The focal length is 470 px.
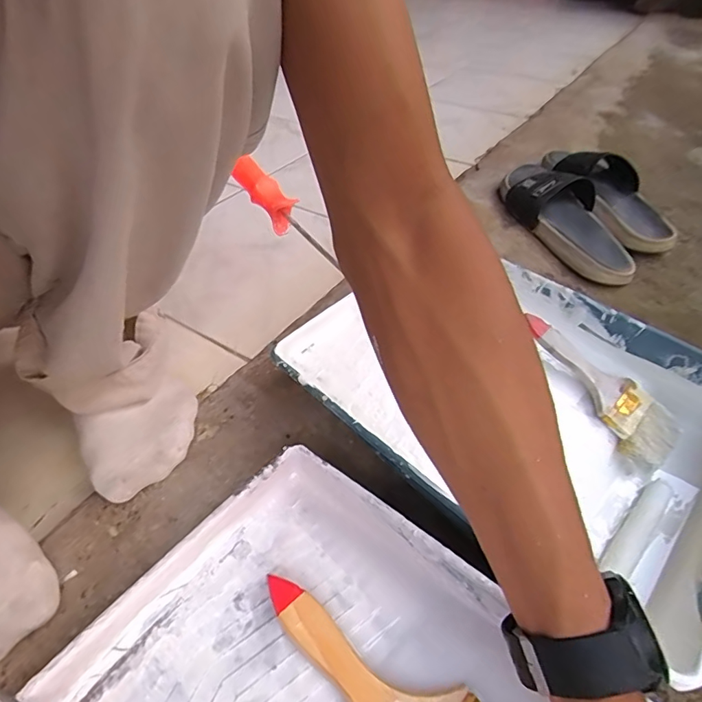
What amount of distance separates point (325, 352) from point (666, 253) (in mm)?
548

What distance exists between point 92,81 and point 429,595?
1.092 feet

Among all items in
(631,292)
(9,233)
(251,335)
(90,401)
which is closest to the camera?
(9,233)

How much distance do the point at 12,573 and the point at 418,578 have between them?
0.272 metres

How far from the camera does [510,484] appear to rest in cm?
21.1

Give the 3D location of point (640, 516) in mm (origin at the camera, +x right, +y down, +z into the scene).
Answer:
(242, 138, 392)

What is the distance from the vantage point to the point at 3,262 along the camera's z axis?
1.018 ft

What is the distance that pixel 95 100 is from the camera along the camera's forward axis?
6.15 inches

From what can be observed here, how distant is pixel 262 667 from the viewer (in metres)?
0.287

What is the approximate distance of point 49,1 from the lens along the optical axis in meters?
0.131

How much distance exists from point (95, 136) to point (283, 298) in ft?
1.375

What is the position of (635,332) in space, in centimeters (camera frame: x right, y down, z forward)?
(27.5, -1.8, 45.2)

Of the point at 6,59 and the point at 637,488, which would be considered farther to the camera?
the point at 637,488

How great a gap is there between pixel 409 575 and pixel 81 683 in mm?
210

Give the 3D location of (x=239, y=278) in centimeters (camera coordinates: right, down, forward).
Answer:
(-14.9, -9.7, 62.6)

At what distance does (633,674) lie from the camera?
0.658 ft

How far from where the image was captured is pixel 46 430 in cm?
44.8

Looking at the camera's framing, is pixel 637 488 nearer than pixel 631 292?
Yes

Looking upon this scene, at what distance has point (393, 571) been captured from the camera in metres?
0.330

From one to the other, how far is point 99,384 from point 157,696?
0.236 meters

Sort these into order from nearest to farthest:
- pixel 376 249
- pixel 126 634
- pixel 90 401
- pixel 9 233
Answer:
1. pixel 376 249
2. pixel 9 233
3. pixel 126 634
4. pixel 90 401

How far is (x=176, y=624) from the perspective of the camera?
0.992 ft

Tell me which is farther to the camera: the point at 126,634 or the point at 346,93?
the point at 126,634
